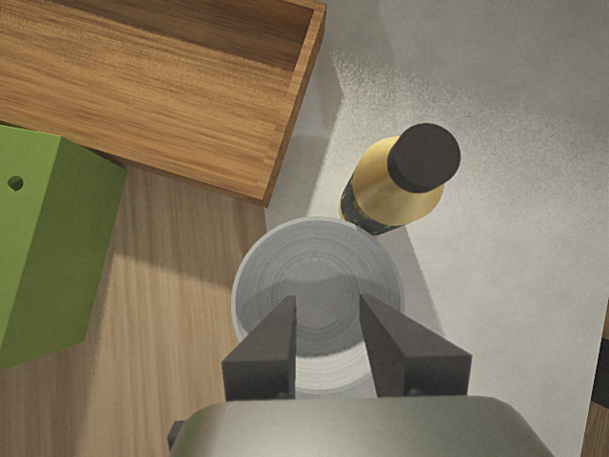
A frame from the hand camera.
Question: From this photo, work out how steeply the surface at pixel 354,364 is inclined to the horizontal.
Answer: approx. 75°

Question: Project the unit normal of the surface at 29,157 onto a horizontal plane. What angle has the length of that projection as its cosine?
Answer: approx. 90°

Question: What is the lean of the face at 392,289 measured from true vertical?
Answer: approx. 8°

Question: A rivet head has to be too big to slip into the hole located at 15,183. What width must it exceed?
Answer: approx. 1.0cm

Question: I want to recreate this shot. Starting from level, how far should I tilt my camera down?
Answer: approx. 83°

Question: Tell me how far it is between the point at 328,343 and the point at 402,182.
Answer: approx. 14.8cm

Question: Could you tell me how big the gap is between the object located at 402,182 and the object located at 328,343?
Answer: approx. 0.5cm

